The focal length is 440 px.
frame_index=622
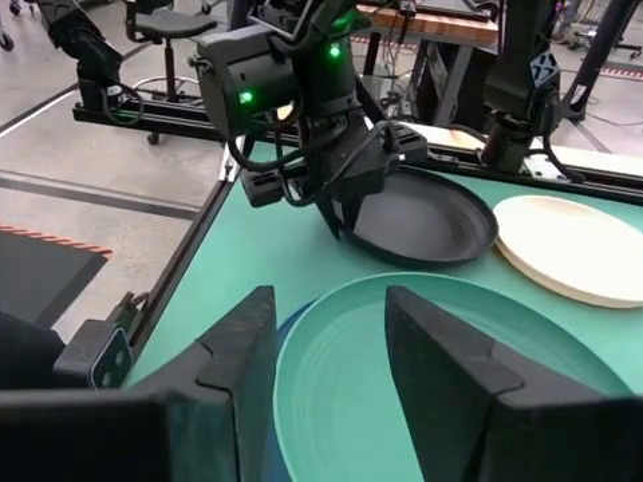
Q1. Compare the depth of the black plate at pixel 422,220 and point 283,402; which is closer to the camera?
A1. The nearer one is point 283,402.

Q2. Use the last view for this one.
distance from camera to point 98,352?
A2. 10.0 inches or so.

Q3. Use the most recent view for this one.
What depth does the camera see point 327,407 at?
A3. It's 12.0 inches away.

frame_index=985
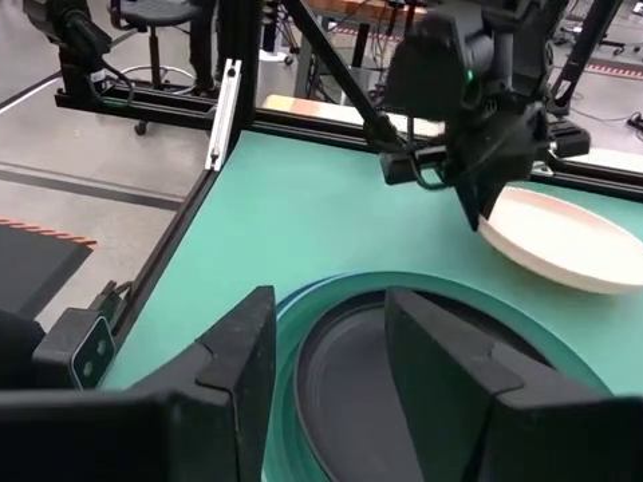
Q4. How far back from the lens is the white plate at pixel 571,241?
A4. It's 20.5 inches away.

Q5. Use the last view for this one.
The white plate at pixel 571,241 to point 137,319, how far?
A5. Around 18.6 inches, point to point.

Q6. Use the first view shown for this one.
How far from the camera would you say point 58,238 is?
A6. I'd say 60.4 inches.

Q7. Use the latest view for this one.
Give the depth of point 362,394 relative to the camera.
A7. 12.1 inches or so.

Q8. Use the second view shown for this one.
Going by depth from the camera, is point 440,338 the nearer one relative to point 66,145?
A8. Yes.

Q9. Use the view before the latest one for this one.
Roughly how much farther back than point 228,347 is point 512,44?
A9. Roughly 18.0 inches farther from the camera.

